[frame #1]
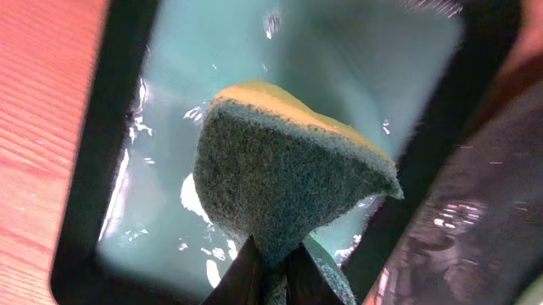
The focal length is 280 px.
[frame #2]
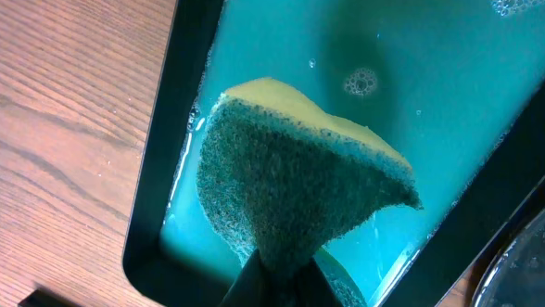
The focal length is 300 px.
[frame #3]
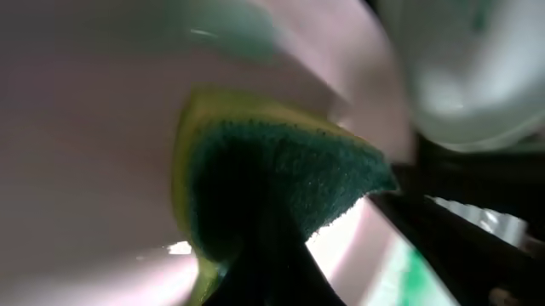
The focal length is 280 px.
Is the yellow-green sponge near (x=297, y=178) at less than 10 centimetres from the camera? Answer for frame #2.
yes

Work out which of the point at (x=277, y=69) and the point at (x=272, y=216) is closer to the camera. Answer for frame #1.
the point at (x=272, y=216)

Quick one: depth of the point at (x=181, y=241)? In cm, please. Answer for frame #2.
~24.2 centimetres

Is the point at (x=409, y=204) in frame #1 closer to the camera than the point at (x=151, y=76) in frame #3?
no

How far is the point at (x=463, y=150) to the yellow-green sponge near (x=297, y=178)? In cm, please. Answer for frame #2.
~13.9 centimetres

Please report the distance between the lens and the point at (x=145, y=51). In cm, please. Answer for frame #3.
~8.2 centimetres

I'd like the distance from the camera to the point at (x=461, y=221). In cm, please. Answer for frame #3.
~10.9 centimetres

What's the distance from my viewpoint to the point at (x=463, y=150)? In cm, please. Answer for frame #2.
~17.1 centimetres

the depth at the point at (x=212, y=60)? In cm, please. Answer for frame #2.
~19.1 centimetres

